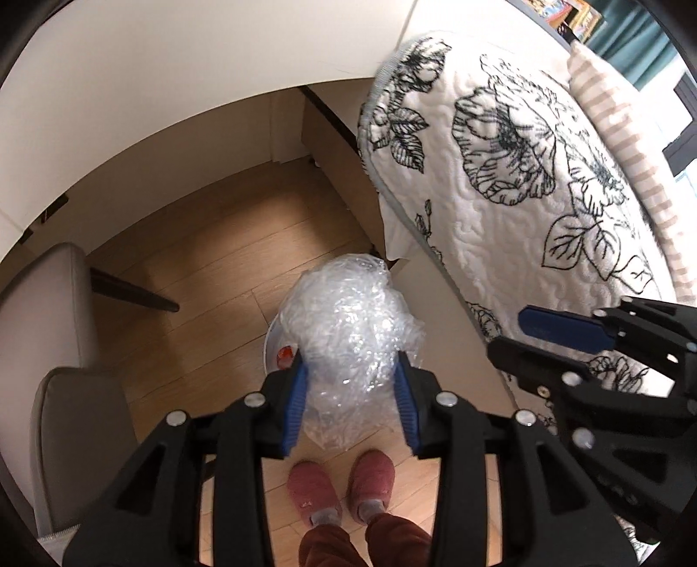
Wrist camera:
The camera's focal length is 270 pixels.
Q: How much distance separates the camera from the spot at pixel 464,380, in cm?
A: 43.5 centimeters
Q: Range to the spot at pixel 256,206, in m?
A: 0.769 meters
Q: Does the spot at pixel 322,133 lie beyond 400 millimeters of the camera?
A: yes
